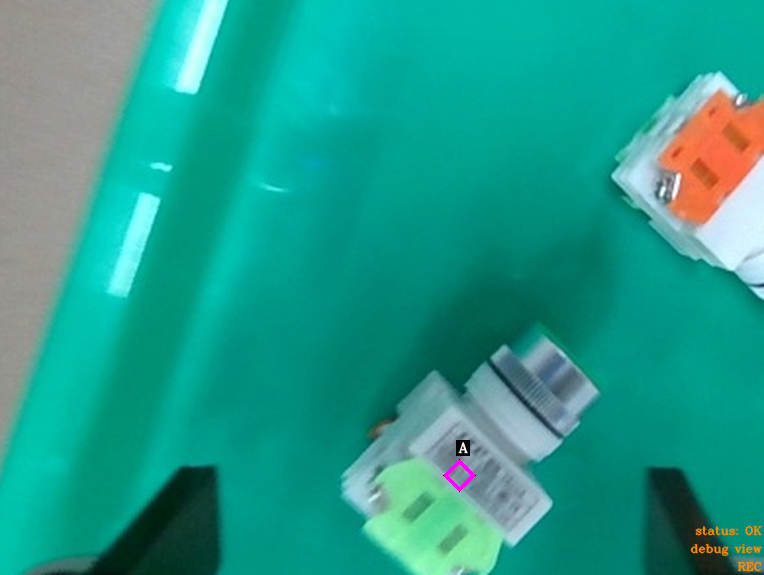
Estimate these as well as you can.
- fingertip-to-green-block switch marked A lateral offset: Right by 5 mm
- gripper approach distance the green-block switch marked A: 21 mm
